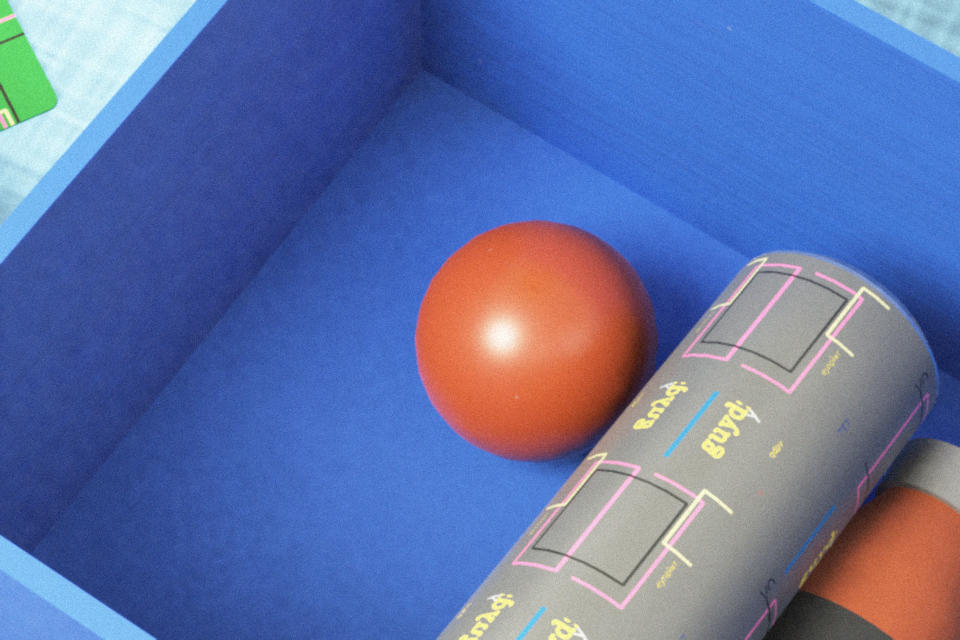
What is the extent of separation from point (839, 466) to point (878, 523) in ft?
0.11

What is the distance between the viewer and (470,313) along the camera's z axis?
576 millimetres

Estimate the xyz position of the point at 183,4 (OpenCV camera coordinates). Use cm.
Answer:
(-7.9, -8.4, 67.8)

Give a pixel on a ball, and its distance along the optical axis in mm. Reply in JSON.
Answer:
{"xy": [535, 340], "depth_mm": 571}

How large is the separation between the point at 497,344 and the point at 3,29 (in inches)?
7.23

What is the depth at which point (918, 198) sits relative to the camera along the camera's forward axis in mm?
572

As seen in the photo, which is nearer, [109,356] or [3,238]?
[3,238]

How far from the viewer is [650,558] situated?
1.687 ft

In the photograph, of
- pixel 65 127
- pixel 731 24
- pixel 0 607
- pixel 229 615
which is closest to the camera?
pixel 0 607

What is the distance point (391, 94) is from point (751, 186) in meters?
0.10

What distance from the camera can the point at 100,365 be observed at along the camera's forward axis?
0.58 m

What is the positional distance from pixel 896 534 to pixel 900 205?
0.07 m

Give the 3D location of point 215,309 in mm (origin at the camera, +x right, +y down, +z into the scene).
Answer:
(-65, -3, 627)

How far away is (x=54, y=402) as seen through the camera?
22.41 inches

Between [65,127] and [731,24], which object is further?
[65,127]

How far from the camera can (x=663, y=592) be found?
0.51 meters

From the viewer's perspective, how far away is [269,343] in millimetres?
630

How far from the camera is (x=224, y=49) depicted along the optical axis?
0.55 meters
